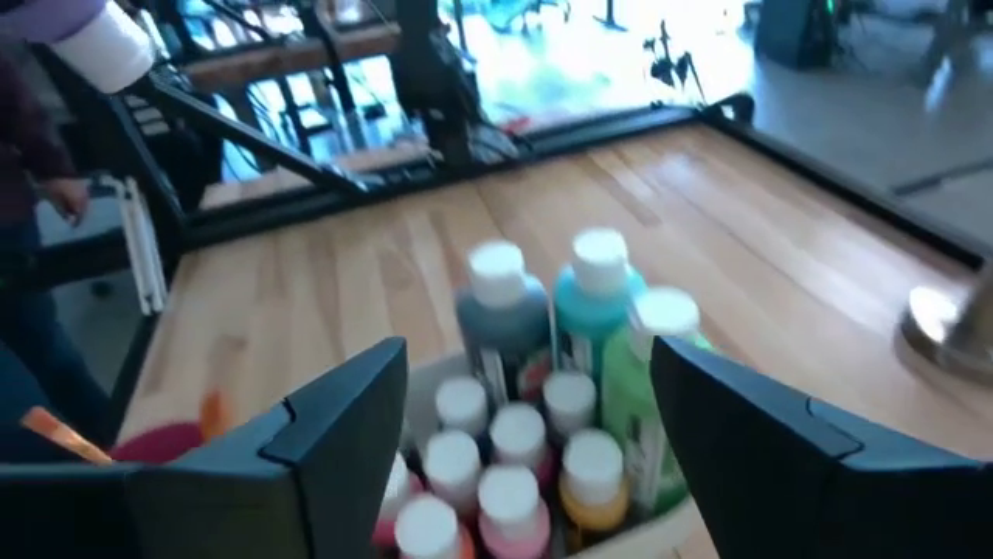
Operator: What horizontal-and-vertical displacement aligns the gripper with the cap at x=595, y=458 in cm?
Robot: Right 3.5 cm, then down 10.4 cm
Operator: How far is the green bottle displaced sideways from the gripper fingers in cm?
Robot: Right 5.8 cm
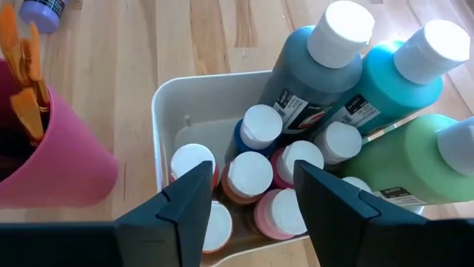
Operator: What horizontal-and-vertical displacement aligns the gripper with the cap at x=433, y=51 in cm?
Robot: Right 8.8 cm, then up 5.1 cm
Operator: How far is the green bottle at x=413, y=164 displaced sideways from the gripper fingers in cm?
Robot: Right 8.4 cm
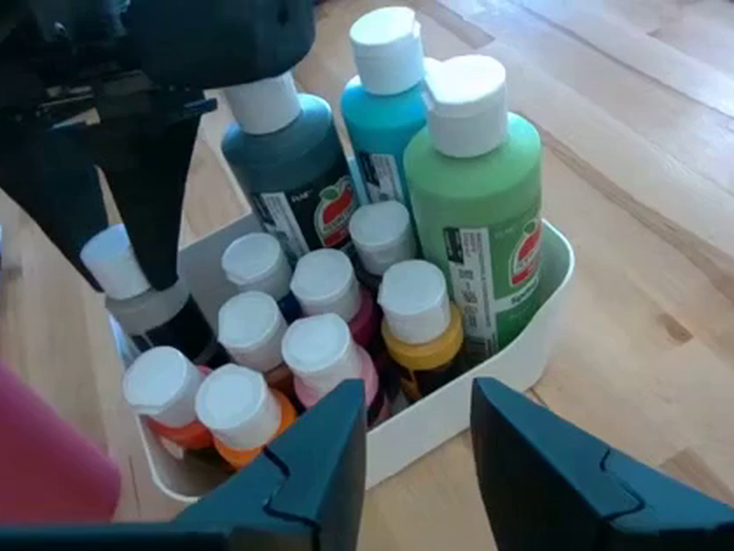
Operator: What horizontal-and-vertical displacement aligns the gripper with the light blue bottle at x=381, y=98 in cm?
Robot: Left 0.9 cm, then up 5.4 cm
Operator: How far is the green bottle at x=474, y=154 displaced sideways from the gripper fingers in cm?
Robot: Right 2.2 cm
